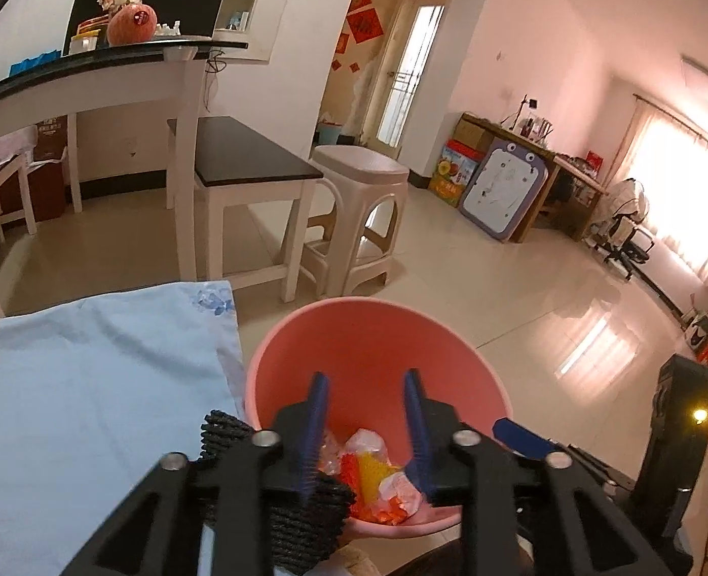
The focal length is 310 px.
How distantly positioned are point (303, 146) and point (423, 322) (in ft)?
5.872

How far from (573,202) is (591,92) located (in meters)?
1.737

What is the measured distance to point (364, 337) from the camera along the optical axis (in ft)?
1.051

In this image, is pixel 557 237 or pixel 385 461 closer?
pixel 385 461

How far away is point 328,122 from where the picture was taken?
114.38 inches

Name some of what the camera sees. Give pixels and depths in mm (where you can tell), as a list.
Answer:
- plastic stool [358, 219]: 934 mm
- pink bin [365, 341]: 322 mm
- black ridged brush [284, 503]: 63 mm
- blue-clothed table [86, 370]
- dark-topped bench [244, 167]: 712 mm

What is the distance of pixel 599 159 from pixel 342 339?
501.2 centimetres

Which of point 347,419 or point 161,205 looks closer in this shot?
point 347,419

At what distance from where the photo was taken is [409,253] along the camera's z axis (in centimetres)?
154.1

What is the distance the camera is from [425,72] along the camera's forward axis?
2.133m

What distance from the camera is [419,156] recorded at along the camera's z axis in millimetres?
2422

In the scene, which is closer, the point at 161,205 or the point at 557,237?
the point at 161,205

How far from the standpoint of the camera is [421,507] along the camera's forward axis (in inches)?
9.76

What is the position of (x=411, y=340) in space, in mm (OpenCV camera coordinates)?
(61, 55, 322)

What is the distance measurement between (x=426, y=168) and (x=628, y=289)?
267.4cm

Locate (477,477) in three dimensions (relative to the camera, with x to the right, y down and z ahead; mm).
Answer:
(28, 44, 59)

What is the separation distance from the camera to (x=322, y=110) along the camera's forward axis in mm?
2794

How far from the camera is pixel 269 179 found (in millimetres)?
703
